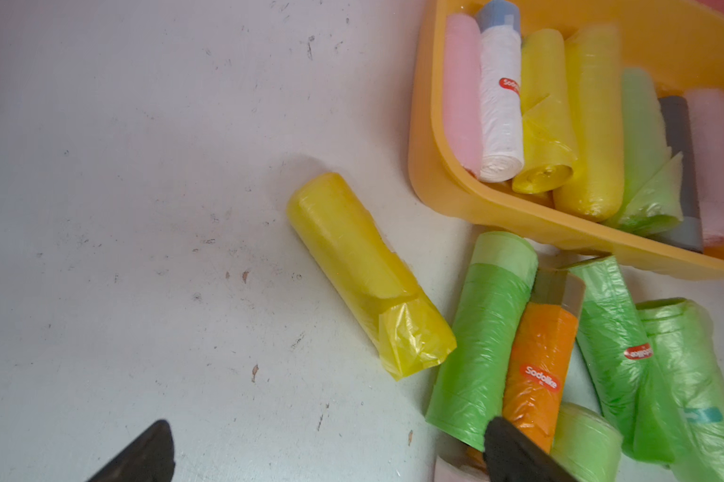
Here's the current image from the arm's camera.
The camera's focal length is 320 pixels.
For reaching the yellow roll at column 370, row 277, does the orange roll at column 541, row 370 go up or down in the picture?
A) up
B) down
A
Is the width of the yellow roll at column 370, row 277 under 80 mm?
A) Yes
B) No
A
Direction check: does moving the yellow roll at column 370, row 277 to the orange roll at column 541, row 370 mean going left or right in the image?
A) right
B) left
A
